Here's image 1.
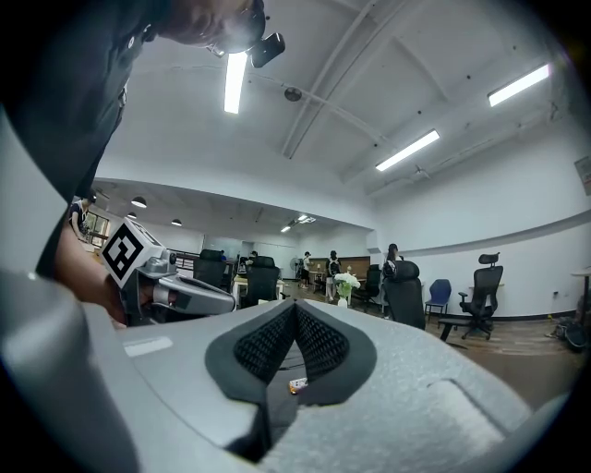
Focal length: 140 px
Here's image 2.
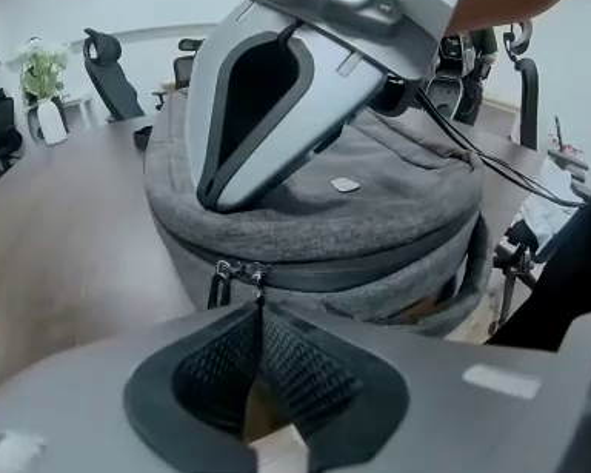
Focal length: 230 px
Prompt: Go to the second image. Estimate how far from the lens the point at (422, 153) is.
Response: 0.24 m.

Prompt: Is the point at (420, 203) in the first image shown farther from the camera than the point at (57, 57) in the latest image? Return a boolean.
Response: True

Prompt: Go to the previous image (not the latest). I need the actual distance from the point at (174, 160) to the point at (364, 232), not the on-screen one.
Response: 5.17 m.

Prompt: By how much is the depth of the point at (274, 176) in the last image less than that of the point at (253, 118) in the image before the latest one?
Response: 2.01 m.

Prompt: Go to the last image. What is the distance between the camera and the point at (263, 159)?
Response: 0.10 m.

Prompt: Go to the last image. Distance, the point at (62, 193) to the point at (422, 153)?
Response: 0.48 m.

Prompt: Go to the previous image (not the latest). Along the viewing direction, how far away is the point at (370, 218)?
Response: 3.56 m.

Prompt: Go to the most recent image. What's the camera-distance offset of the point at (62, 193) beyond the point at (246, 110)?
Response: 0.12 m.

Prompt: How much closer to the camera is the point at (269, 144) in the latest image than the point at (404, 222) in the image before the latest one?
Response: 2.82 m.

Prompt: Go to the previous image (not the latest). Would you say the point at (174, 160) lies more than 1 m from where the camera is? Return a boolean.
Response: True

